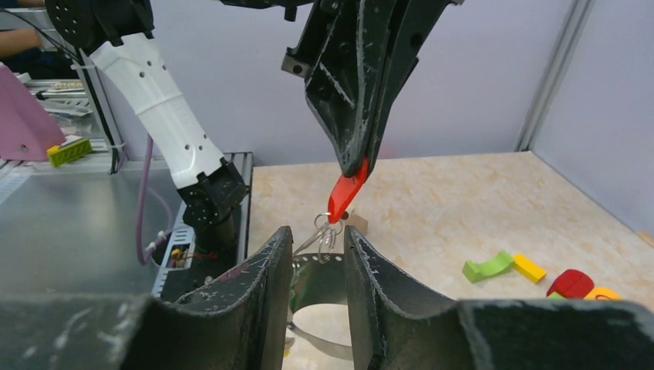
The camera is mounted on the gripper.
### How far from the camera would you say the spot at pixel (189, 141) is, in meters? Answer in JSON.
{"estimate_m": 0.446}

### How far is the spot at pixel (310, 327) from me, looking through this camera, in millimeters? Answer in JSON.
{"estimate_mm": 447}

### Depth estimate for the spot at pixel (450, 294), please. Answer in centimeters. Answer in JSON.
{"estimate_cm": 49.4}

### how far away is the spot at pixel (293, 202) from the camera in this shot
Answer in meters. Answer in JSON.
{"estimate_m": 0.667}

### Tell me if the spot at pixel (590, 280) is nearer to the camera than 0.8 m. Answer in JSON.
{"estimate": true}

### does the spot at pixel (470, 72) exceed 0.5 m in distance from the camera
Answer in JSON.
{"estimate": true}

